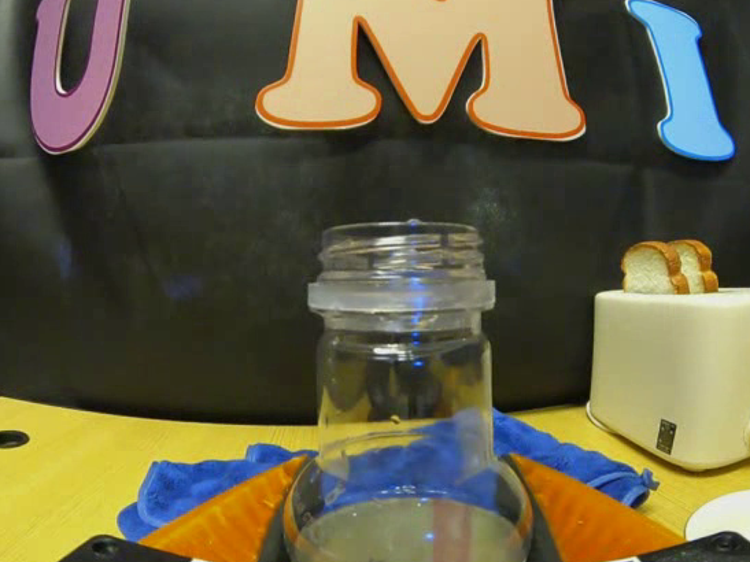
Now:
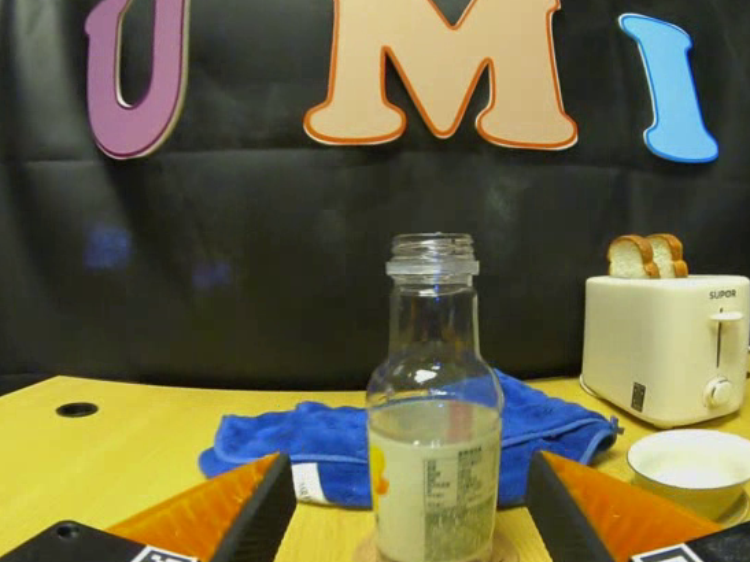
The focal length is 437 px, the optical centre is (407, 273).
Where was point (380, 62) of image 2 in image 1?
[352, 34]
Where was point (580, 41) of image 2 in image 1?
[584, 22]
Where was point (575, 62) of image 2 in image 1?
[579, 43]
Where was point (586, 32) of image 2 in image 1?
[590, 12]
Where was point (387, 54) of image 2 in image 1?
[360, 25]
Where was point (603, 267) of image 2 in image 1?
[616, 280]
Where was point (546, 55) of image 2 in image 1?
[547, 33]
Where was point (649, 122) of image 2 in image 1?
[662, 113]
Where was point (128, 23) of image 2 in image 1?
[75, 4]
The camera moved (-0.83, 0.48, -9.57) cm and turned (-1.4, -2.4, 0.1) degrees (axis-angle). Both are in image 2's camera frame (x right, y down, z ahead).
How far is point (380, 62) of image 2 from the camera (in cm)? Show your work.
Same point in image 1: (352, 34)
Lens distortion: too large to triangulate
Estimated depth ≈ 48.9 cm
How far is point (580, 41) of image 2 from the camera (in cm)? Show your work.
Same point in image 1: (584, 22)
Lens distortion: too large to triangulate
Estimated depth ≈ 51.5 cm
